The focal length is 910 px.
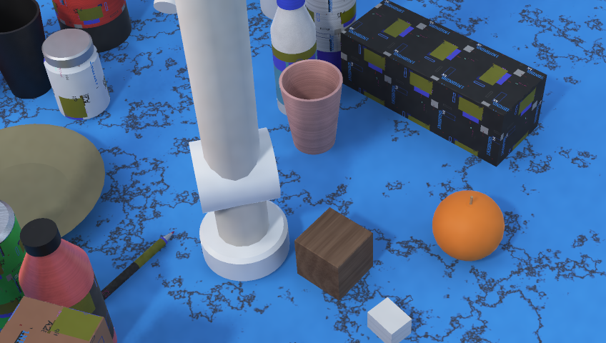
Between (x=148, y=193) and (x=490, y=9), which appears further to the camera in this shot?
(x=490, y=9)

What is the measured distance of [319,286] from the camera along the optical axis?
0.886m

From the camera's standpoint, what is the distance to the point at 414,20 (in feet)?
3.421

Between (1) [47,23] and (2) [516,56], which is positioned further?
(1) [47,23]

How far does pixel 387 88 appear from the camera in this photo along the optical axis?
1036 mm

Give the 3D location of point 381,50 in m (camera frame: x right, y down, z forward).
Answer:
(0.087, -0.134, 1.009)

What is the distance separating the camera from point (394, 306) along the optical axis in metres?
0.841

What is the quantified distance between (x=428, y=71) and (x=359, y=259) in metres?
0.236

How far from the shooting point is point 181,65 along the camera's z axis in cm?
112.9

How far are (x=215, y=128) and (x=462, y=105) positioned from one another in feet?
1.061

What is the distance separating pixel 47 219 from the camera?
74.5 cm

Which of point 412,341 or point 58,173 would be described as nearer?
point 412,341

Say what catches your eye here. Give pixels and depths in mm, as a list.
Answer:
- jar (76, 73): 1013 mm
- pen (135, 266): 908 mm

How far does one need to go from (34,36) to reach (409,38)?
1.393 feet

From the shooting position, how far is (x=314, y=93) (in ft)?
3.319

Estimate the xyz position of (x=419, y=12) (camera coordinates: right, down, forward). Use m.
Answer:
(0.150, -0.205, 1.177)

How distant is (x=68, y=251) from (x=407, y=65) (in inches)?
16.76

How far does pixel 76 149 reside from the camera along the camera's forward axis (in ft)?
3.320
